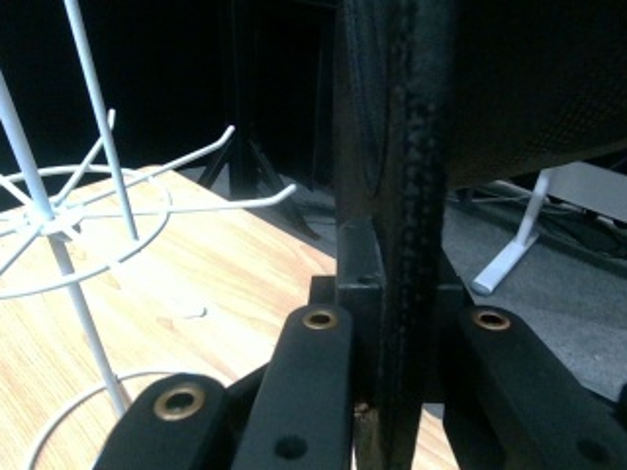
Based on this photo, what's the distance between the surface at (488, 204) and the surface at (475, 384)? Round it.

The segment joining the surface at (488, 204) and the surface at (475, 384) has a length of 206 centimeters.

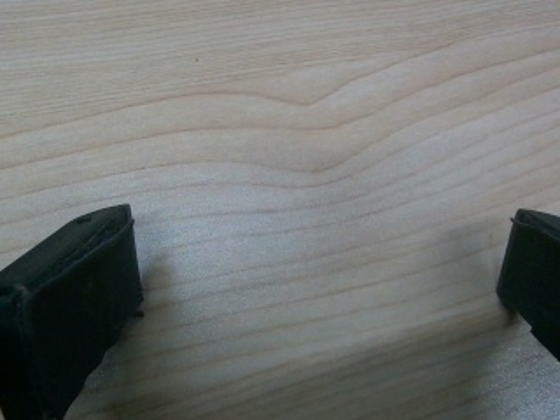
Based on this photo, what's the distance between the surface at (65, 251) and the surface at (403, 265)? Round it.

The segment joining the surface at (65, 251) and the surface at (403, 265) has a length of 9 centimeters.

